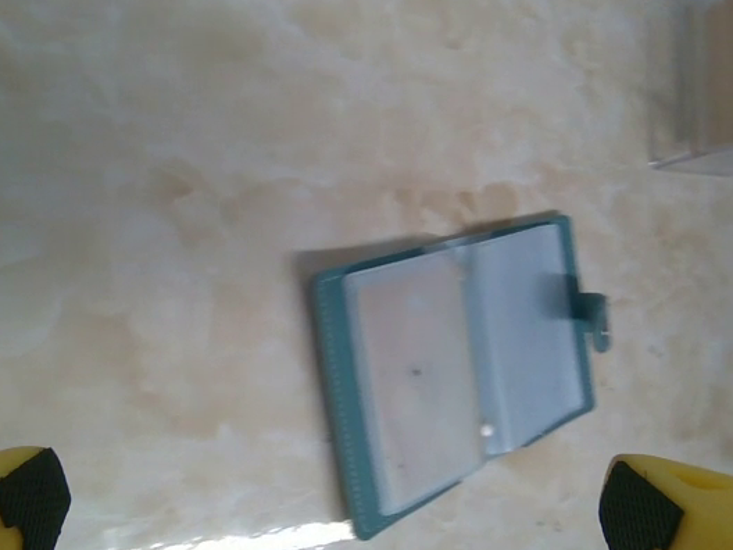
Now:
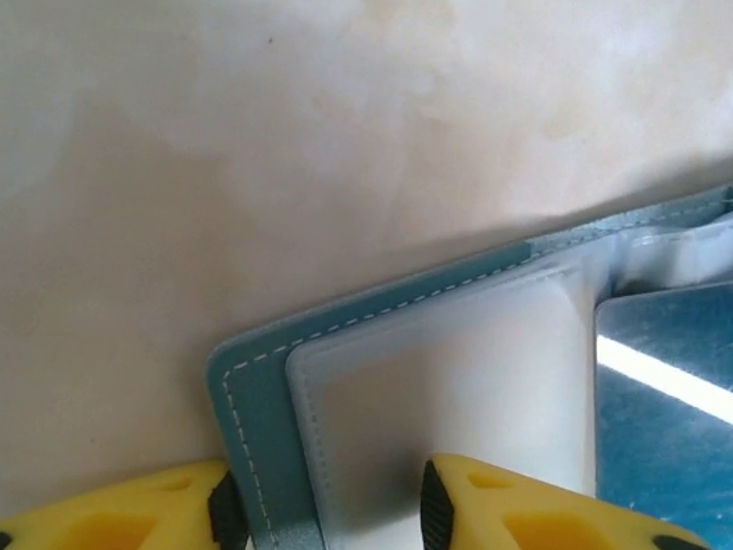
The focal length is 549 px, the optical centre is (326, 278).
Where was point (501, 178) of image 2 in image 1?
[260, 303]
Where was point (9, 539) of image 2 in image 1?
on the gripper
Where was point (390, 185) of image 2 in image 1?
[208, 313]
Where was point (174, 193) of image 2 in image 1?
[112, 330]
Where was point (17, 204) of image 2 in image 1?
[46, 344]
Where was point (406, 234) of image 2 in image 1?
[219, 334]
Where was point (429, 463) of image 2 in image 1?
on the gripper
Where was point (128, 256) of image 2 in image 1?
[94, 360]
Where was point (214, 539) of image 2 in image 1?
on the gripper
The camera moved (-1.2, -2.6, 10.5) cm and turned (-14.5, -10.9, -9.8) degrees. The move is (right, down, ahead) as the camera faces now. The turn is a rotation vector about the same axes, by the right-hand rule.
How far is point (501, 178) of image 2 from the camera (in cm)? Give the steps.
In image 1: (260, 303)
Lens distortion: small
With the camera's turn undone = (260, 303) rotated by (14.5, 10.9, 9.8) degrees = (373, 160)
Disparity in x = 373 - 501 = -128 px
Pixels from centre = 373 - 326 = 47 px
Depth = (focal length × move right - pixels from centre × move ahead) / disparity = (549 × (-1.2) - 47 × 10.5) / (-128) = (-658.8 - 493.5) / (-128) = -1152.3 / (-128) = 9.0 cm
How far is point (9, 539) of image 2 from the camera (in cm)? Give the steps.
In image 1: it moves with the camera, so can't triangulate
Estimated depth ≈ 6.2 cm
